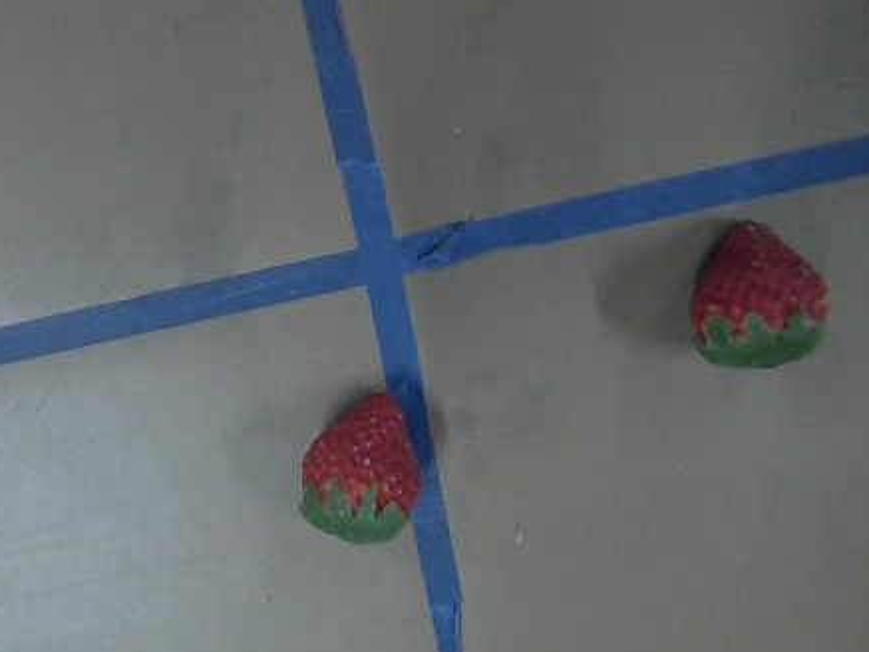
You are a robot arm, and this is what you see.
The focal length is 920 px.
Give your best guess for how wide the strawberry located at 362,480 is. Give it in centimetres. roughly 2.9 cm
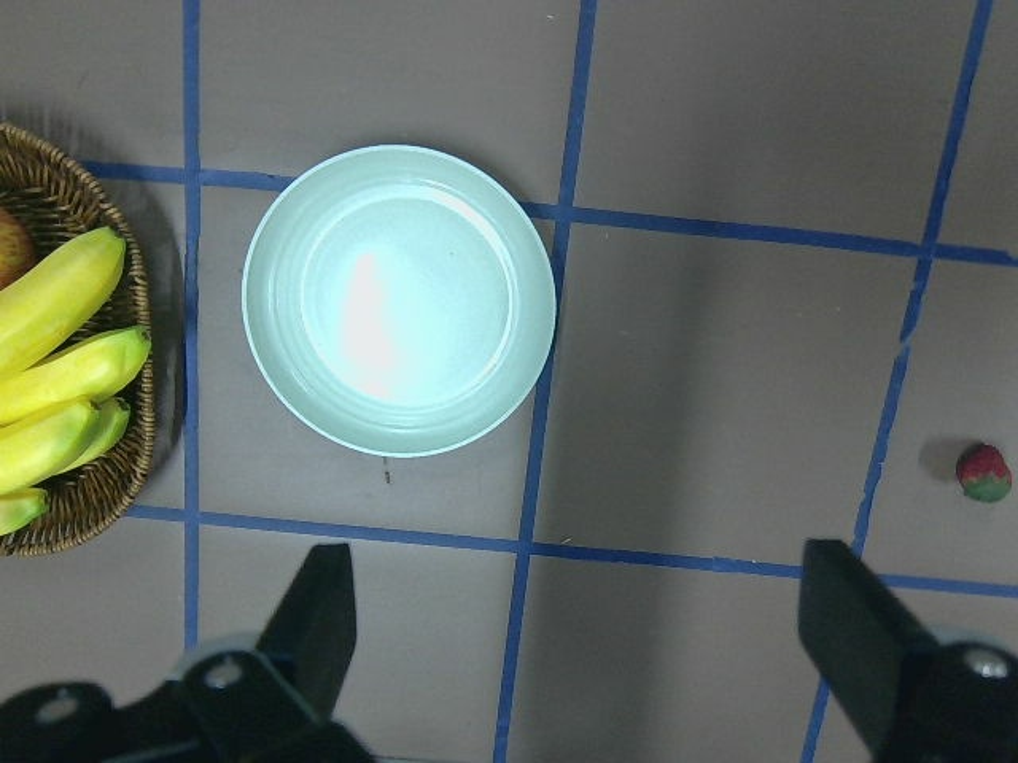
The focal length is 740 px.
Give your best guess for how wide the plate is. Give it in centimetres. roughly 19.4 cm
